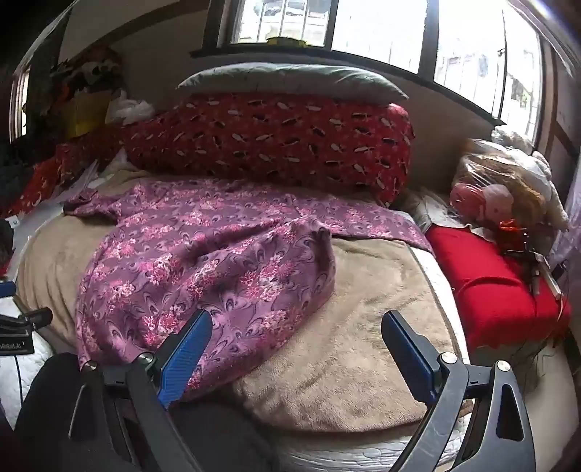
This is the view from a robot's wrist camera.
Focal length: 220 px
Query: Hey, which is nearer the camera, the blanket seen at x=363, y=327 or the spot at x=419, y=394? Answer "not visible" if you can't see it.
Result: The spot at x=419, y=394 is in front.
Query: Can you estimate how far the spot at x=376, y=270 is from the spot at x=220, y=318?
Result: Around 25.4 centimeters, point to point.
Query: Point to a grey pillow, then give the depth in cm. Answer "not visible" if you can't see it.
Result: x=291, y=80, 46.9 centimeters
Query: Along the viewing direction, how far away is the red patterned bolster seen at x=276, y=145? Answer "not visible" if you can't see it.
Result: Estimated at 58.7 centimeters.
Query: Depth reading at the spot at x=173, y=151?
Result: Somewhere near 60.5 centimeters.
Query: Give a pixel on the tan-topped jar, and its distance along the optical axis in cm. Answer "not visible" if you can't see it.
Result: not visible
